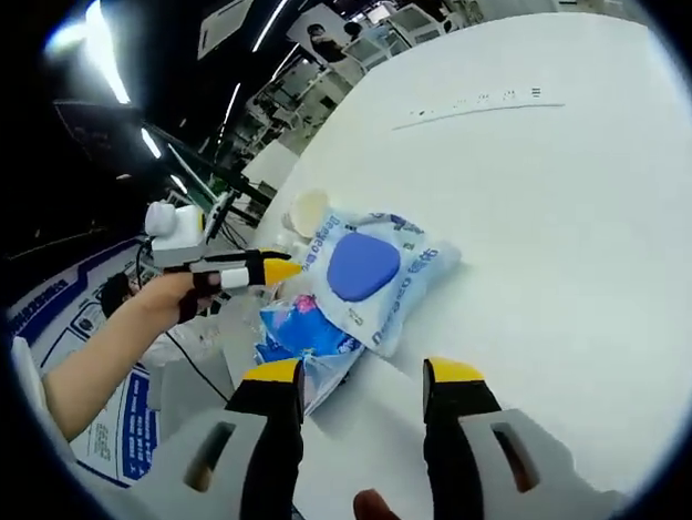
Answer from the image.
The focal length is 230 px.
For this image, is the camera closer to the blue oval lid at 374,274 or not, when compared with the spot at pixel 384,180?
Yes

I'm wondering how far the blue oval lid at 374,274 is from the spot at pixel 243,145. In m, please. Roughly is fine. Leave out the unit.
5.45

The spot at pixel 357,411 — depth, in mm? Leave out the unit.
182

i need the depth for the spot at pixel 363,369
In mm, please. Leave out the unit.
200

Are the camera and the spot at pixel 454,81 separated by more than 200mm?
Yes

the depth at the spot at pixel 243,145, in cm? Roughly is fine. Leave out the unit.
443

